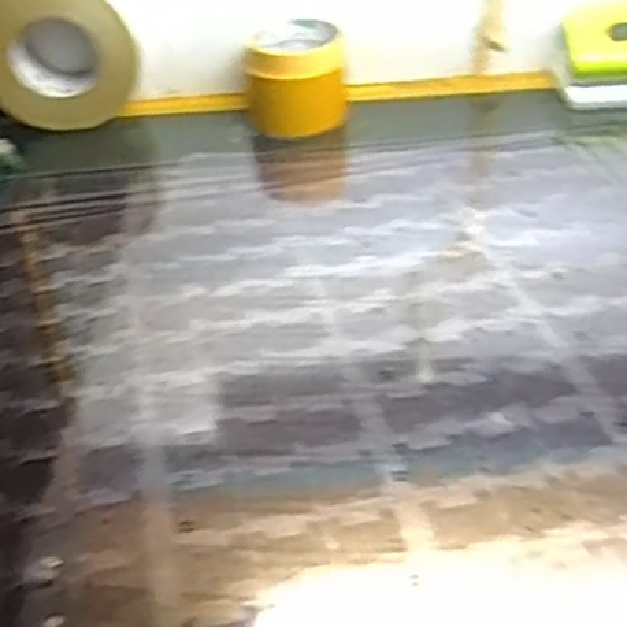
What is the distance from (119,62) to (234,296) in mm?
296

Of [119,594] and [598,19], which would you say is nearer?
[119,594]

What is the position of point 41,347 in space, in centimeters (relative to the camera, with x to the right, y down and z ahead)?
(-17.1, 2.1, 53.8)

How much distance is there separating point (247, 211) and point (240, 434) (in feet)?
0.76

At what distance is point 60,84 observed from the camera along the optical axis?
77.1 cm

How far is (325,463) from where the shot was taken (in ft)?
1.53

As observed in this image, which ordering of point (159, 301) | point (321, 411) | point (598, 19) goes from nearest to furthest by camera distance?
point (321, 411) → point (159, 301) → point (598, 19)

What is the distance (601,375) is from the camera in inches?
20.18

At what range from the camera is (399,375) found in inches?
20.32

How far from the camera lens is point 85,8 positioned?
71.5 cm

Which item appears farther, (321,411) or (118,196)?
(118,196)

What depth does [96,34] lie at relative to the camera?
0.73 metres

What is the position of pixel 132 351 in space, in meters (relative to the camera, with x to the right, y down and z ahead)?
(-0.112, 0.023, 0.531)

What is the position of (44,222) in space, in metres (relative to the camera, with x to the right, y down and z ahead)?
(-0.212, -0.071, 0.663)

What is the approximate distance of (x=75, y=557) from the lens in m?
0.42

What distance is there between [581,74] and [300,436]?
488 millimetres

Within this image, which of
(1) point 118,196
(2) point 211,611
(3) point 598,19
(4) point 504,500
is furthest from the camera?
(3) point 598,19

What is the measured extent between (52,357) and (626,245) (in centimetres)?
38.8

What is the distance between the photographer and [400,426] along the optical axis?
0.49 metres

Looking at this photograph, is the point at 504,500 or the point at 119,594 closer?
the point at 119,594

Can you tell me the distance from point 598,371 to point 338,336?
0.15 metres

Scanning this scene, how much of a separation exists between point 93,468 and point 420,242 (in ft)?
0.92

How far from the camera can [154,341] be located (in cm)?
54.0
